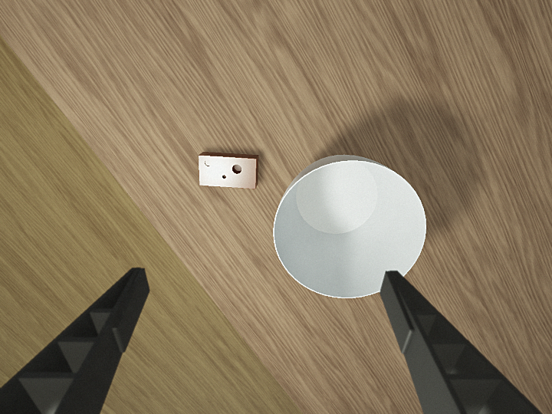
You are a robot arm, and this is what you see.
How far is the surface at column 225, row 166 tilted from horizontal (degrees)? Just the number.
0

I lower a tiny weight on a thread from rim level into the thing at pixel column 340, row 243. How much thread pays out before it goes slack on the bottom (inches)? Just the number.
5.4

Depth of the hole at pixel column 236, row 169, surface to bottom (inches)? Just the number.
0.7

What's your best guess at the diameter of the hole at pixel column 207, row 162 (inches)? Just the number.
0.4

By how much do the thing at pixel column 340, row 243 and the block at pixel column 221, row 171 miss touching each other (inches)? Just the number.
2.1

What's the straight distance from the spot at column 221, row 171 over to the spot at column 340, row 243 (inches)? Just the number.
8.4

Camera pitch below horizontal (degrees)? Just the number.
69

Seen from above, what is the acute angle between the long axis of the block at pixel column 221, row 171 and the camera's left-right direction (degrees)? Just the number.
3

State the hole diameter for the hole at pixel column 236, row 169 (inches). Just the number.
0.6

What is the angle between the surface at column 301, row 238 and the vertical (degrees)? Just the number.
13

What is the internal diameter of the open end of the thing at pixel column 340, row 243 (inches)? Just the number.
6.8

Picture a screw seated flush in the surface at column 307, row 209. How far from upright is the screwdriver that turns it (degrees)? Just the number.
0

